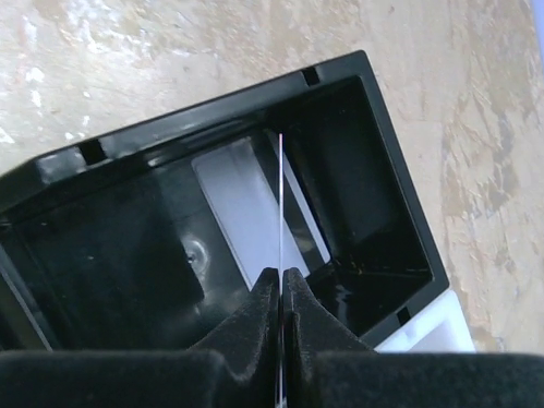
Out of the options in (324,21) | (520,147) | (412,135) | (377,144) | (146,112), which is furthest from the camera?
(520,147)

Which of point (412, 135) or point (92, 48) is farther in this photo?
point (412, 135)

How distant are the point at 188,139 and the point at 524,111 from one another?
346 mm

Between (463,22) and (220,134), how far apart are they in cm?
26.7

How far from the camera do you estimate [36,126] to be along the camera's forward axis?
0.197m

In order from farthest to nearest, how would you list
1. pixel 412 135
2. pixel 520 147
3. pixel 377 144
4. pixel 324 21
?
pixel 520 147
pixel 412 135
pixel 324 21
pixel 377 144

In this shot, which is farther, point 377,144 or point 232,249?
point 232,249

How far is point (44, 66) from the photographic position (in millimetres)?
201

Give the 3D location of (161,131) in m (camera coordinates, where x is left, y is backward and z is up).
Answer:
(0.036, -0.143, 0.024)

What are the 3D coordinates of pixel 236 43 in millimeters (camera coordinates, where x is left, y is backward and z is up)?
(20, -250, 91)

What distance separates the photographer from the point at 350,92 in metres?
0.195

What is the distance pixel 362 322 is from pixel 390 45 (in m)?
0.209

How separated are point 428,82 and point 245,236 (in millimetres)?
193

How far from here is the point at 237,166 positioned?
238mm

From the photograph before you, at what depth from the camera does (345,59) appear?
0.184 meters

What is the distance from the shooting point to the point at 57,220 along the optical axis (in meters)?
0.195

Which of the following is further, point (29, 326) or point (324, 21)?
point (324, 21)

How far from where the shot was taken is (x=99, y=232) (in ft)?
0.666

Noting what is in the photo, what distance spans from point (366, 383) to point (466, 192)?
13.24 inches

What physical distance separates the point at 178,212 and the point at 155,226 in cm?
1.4

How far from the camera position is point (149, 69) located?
0.225 m

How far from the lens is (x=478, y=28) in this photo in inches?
14.12

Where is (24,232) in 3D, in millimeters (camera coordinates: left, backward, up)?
(108, -188, -13)
